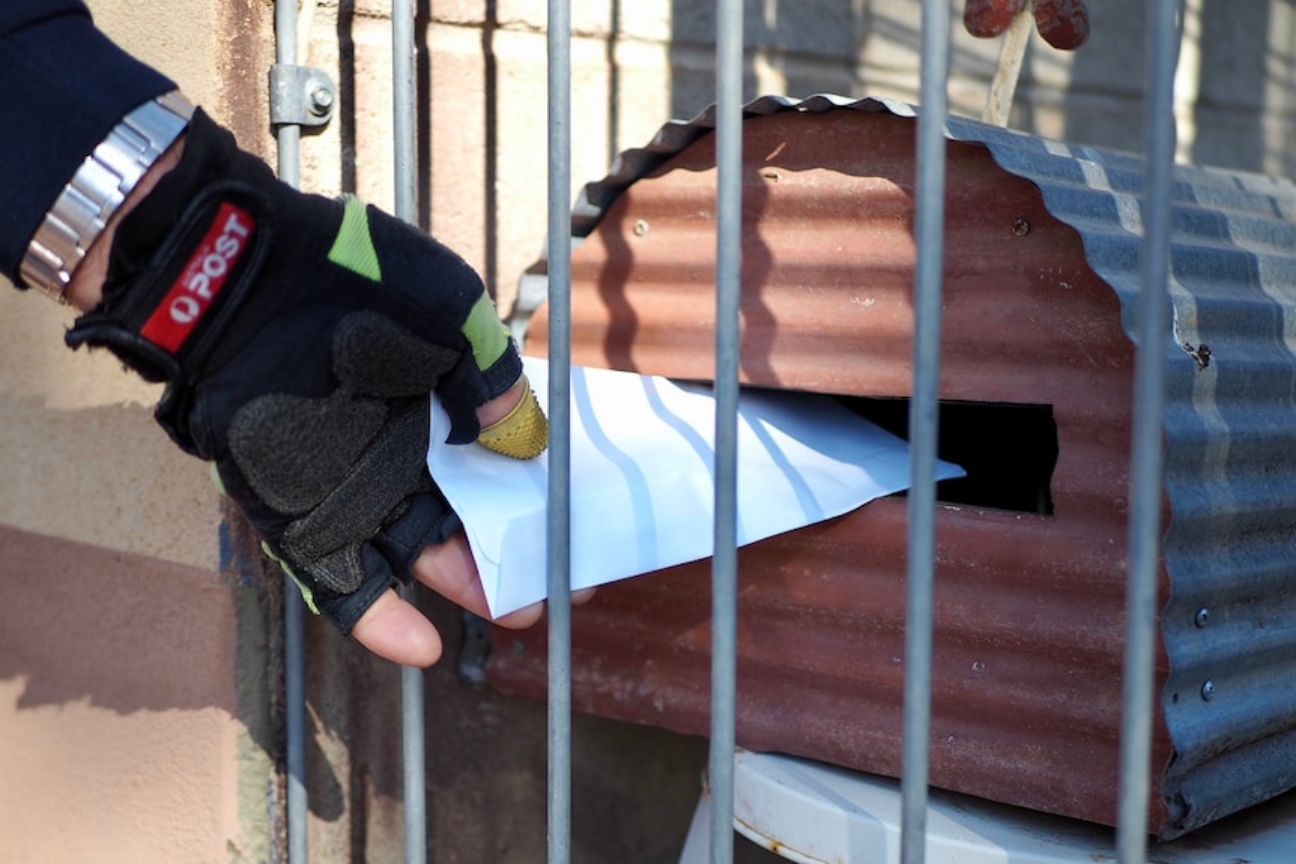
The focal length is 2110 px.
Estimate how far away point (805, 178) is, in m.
0.810
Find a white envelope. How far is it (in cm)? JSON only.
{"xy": [657, 480], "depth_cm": 78.5}
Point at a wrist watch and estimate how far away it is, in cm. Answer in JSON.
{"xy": [101, 191], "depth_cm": 68.4}
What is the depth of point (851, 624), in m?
0.801
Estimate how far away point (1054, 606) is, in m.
0.750
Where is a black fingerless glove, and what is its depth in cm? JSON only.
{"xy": [302, 359], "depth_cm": 69.4}
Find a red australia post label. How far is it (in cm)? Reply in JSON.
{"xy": [200, 278], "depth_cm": 68.3}
